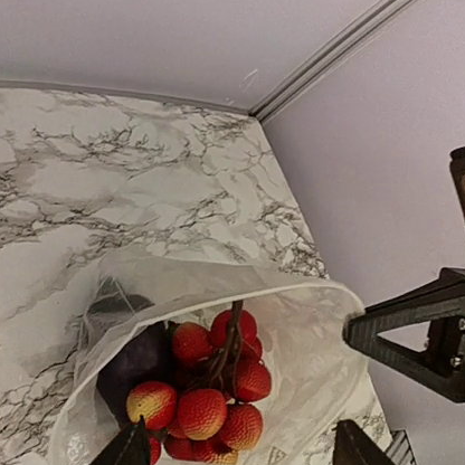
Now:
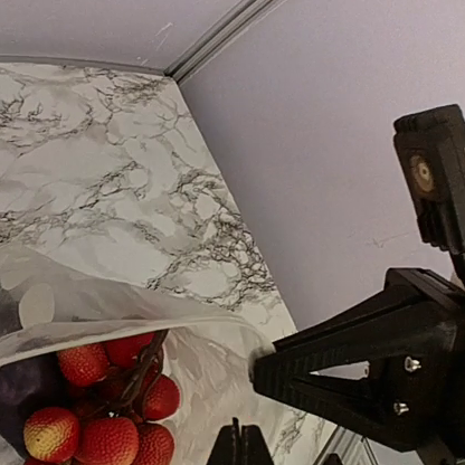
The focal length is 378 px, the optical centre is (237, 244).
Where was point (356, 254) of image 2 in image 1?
[416, 283]
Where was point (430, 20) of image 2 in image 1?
out of view
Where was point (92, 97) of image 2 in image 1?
[188, 132]
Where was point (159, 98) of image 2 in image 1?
[245, 136]
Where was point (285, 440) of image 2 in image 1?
hidden
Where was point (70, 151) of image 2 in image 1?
[172, 178]
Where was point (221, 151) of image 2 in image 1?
[299, 187]
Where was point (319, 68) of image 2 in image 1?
[387, 114]
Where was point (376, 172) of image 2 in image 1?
[436, 209]
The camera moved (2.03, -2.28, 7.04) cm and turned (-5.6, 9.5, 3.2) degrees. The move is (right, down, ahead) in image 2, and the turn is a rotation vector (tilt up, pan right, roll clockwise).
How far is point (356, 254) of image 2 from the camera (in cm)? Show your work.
Same point in image 1: (416, 283)
Lens distortion: too large to triangulate
Depth by eye ≈ 58.0 cm
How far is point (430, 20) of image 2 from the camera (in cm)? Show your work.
Same point in image 1: out of view, so can't triangulate
Depth by eye ≈ 43.4 cm
